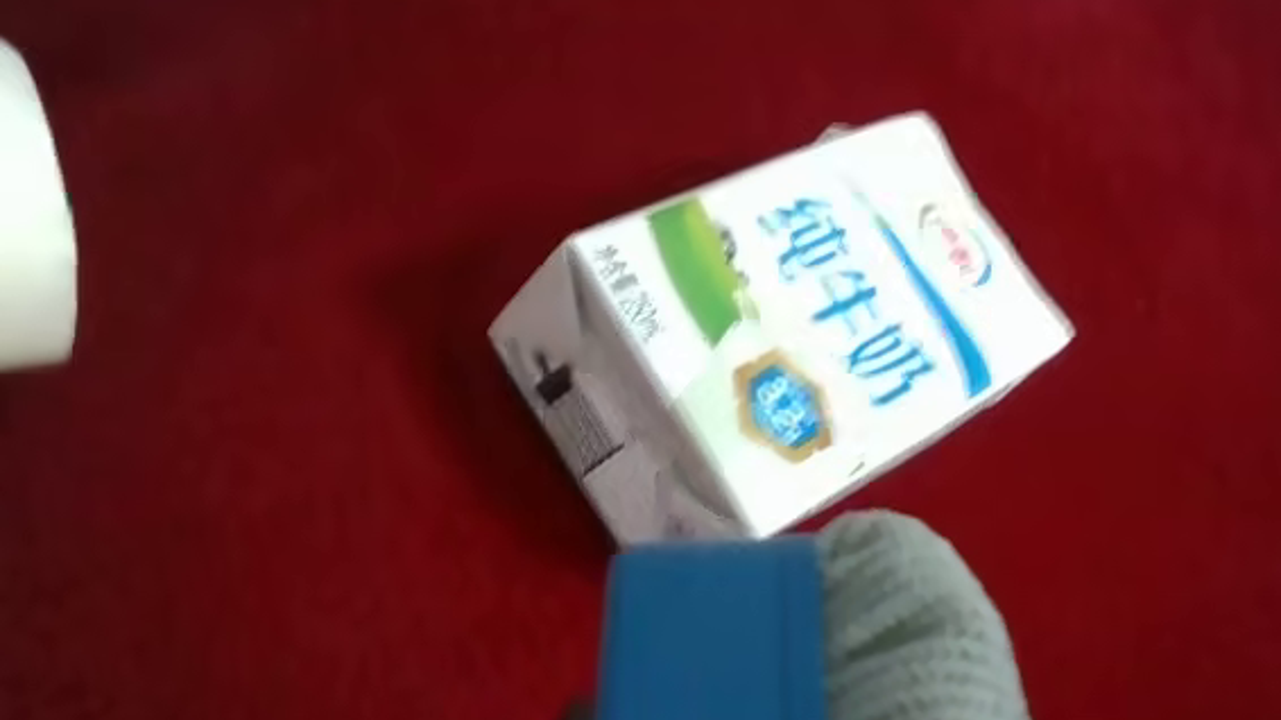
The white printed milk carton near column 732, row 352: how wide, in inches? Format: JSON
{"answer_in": 2.5}

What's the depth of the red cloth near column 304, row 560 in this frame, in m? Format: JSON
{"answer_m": 0.239}

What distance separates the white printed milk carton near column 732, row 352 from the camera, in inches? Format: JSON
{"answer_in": 9.8}

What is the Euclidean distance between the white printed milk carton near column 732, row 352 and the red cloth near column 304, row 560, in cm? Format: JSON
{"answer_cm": 8.3}

